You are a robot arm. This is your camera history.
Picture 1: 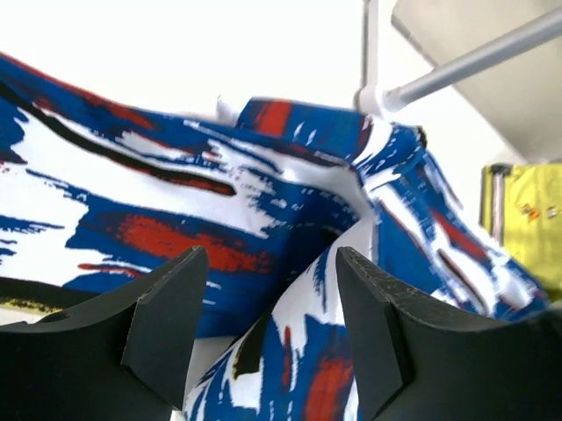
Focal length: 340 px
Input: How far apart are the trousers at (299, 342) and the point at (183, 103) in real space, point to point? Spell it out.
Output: Twenty-one centimetres
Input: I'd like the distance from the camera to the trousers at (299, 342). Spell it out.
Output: Twenty-one centimetres
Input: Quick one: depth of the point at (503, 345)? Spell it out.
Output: Four centimetres
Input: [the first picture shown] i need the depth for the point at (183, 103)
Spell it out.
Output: Twenty-nine centimetres
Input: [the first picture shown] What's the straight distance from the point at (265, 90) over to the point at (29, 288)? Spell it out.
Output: Twenty-six centimetres
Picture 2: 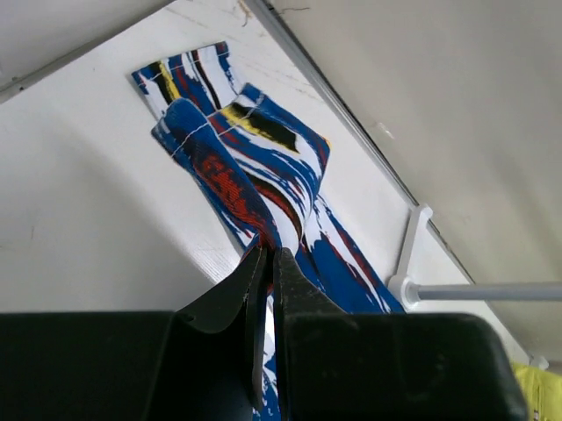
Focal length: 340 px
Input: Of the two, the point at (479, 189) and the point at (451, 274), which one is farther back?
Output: The point at (451, 274)
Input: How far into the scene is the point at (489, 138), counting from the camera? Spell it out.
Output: Fifty-four centimetres
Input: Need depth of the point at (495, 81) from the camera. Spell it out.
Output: Forty-seven centimetres
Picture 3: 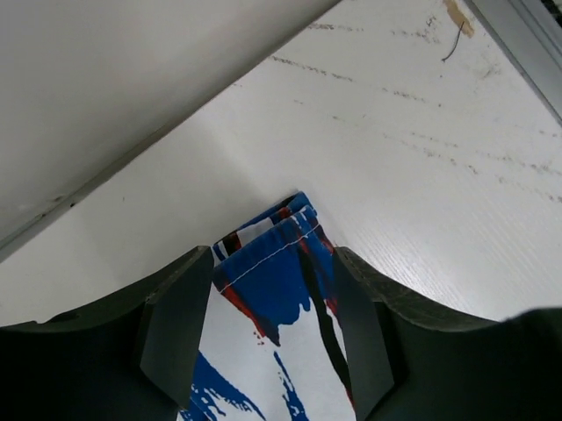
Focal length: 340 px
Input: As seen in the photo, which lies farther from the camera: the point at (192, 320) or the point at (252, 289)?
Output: The point at (252, 289)
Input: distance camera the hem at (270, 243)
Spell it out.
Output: Twenty-two centimetres
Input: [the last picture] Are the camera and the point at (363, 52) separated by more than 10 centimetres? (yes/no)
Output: Yes
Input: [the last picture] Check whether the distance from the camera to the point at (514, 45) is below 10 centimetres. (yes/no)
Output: No
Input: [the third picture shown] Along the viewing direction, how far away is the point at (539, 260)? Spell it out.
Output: Twenty-three centimetres
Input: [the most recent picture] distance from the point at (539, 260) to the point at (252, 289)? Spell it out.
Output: Nineteen centimetres
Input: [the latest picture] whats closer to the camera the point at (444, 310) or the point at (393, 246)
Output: The point at (444, 310)
